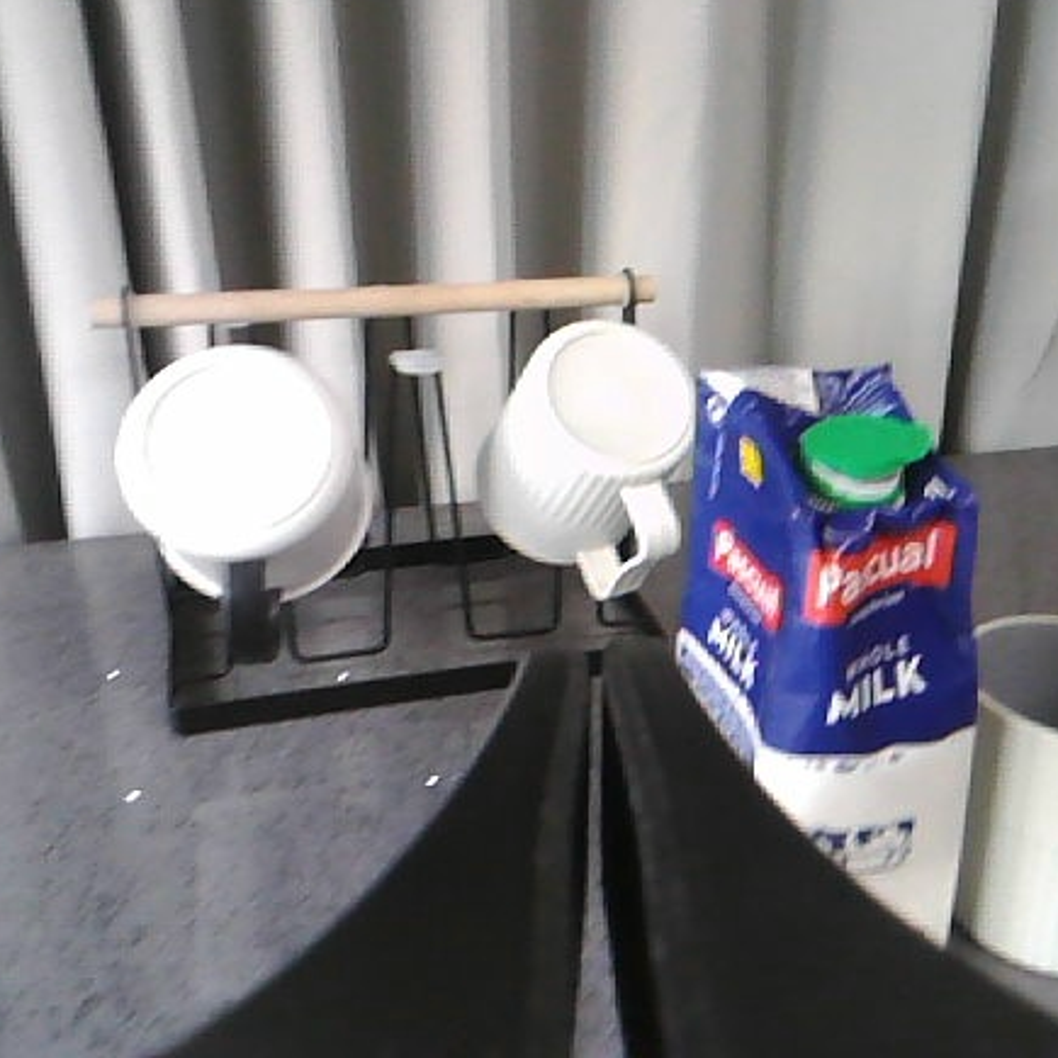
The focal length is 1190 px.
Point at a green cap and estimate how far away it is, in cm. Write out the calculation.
Location: (857, 456)
Endpoints: (803, 459), (915, 459)
Apparent size = 915 - 803 = 112 px
Real size ≈ 2.9 cm
Depth = focal length × real size / apparent size = 1190 × 2.9 / 112 = 30.8 cm
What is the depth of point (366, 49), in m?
0.619
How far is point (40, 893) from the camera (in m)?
0.423
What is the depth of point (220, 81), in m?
0.604
